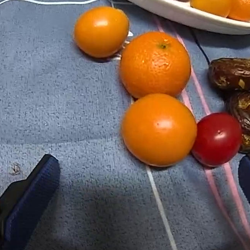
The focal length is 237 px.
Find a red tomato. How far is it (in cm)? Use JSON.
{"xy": [217, 140], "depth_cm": 12.3}
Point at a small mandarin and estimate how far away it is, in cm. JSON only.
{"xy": [245, 4], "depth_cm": 21.9}
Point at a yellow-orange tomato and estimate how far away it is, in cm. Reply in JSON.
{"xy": [211, 1], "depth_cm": 20.3}
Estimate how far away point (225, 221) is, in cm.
11.6
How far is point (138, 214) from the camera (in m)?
0.11
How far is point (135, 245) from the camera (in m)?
0.10
